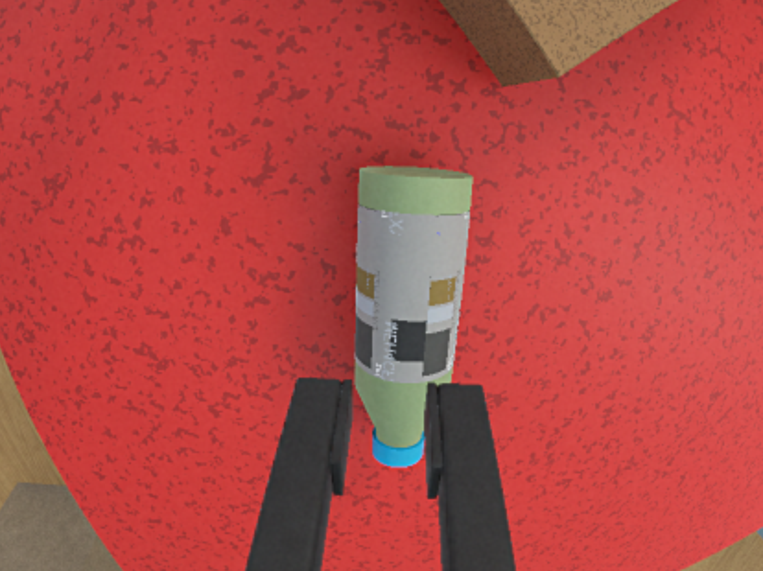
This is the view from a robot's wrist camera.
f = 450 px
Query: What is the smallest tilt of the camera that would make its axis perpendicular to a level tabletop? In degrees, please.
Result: 21
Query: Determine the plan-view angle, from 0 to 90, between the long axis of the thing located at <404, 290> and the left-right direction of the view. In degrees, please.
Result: 88
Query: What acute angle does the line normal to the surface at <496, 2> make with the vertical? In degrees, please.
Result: 89
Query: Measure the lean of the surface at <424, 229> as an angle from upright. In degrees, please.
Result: 90
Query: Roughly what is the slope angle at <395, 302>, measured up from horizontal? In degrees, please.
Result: 24
